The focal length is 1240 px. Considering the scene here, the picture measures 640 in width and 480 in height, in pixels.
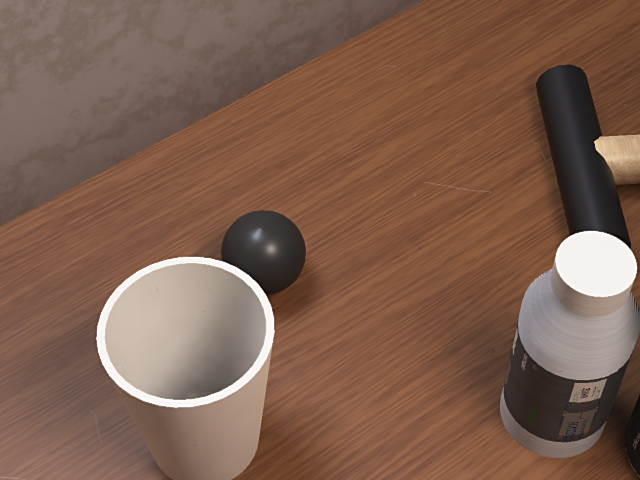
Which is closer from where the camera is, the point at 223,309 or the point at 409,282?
the point at 223,309

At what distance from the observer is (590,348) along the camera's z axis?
18.60 inches

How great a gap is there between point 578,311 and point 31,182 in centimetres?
65.8

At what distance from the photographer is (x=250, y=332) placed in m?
0.51

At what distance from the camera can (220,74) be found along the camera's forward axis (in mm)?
1082

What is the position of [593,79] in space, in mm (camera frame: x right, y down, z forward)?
(148, -87, 673)

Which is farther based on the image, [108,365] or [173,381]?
[173,381]

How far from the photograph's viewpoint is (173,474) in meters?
0.53

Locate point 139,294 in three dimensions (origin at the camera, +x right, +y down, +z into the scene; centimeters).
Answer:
(-7.2, 2.2, 49.4)

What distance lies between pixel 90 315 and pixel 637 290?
26.0 centimetres

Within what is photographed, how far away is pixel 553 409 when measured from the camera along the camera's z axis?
1.663ft

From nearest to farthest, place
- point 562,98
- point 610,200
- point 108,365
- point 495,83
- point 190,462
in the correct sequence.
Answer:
point 108,365 → point 190,462 → point 610,200 → point 562,98 → point 495,83

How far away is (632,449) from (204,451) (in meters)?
0.18

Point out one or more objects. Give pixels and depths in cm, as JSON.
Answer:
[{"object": "ball", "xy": [265, 249], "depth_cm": 56.2}, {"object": "hammer", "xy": [586, 154], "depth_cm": 60.7}]

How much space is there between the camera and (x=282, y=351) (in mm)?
573

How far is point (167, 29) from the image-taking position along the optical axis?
1003 millimetres

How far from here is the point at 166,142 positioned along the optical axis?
0.65 m

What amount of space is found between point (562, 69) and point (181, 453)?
28.9cm
